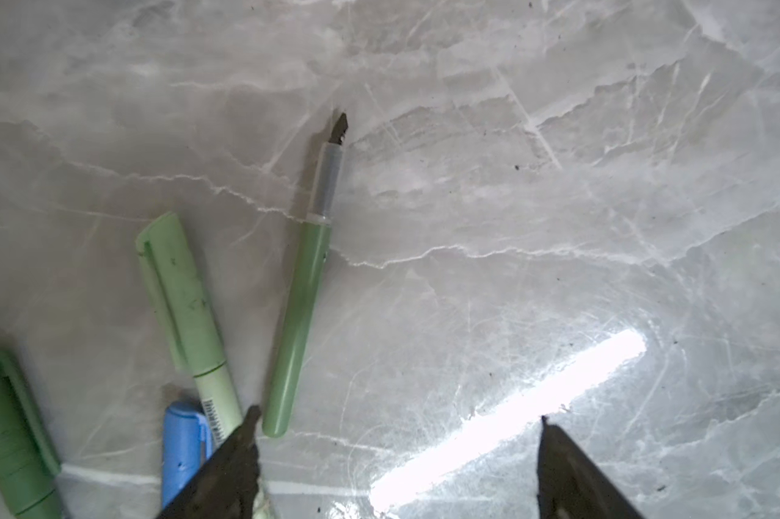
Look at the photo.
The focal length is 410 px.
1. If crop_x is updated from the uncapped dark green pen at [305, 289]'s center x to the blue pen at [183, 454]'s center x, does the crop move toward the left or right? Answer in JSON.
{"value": "left"}
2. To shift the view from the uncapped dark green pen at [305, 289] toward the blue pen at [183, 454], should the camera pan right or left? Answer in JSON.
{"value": "left"}
